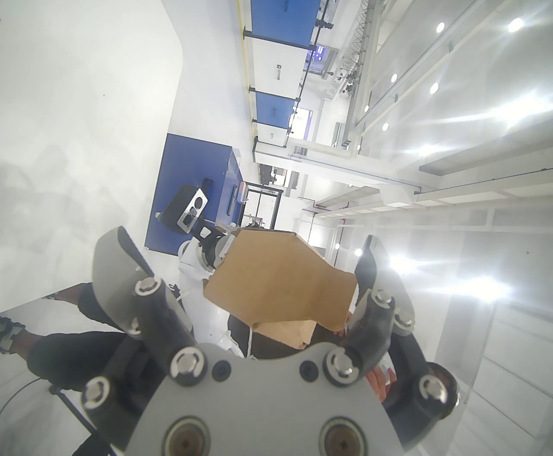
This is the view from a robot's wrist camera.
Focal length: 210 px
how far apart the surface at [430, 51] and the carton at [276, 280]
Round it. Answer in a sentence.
It's about 19ft.
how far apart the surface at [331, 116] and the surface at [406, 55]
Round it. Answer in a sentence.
It's about 8ft.
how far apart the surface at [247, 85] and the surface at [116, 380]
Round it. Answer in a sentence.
It's about 16ft.
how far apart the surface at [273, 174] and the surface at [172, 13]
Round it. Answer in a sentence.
It's about 20ft.
